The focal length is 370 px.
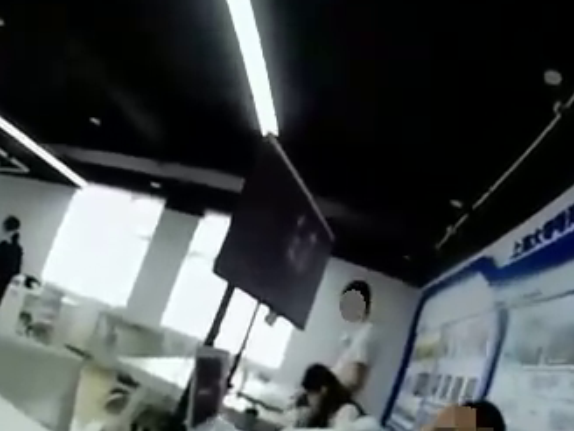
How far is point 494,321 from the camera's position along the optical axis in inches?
93.00

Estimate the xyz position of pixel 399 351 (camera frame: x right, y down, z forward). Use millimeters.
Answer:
(1485, 1601, 4309)

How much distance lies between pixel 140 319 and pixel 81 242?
1512 millimetres

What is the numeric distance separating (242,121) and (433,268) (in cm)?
292.8

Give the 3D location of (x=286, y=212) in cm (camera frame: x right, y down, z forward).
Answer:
(-0.2, -0.7, 99.6)

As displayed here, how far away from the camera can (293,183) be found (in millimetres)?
1016

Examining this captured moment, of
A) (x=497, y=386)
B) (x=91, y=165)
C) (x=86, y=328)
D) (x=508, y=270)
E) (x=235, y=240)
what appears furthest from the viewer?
(x=91, y=165)

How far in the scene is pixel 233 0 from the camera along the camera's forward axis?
1.531 metres

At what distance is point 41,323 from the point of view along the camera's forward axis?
141.99 inches

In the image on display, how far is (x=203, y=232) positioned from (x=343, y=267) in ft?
6.433

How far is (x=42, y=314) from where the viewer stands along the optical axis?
11.898 ft

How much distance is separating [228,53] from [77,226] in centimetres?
383.3

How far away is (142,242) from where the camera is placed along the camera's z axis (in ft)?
16.022

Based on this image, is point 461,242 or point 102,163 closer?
point 461,242

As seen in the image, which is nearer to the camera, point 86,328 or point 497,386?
point 497,386

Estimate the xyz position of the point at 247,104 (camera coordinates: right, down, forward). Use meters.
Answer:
(-0.286, -0.929, 2.989)

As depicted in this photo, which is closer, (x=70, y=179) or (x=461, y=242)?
(x=461, y=242)

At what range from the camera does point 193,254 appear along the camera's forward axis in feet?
16.043

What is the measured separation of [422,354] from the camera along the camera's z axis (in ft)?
11.841

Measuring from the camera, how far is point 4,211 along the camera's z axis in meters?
4.740

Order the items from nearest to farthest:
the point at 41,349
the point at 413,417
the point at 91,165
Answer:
the point at 41,349 < the point at 413,417 < the point at 91,165

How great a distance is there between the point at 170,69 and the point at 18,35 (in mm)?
1371

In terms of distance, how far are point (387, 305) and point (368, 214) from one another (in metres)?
1.357
